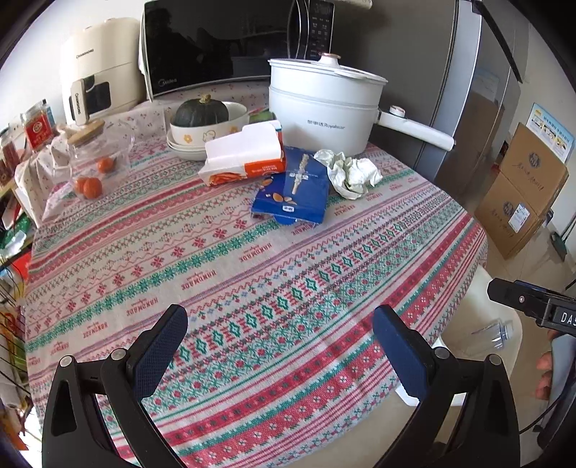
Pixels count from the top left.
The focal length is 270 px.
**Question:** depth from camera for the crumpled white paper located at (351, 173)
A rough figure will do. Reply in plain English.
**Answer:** I'd say 29 centimetres.

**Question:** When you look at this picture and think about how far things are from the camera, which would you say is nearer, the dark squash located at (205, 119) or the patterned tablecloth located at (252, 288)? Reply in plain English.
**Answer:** That's the patterned tablecloth.

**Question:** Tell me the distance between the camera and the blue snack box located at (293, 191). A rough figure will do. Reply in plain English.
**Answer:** 28 centimetres, roughly.

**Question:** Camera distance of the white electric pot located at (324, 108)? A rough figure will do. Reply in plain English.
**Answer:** About 31 centimetres from the camera.

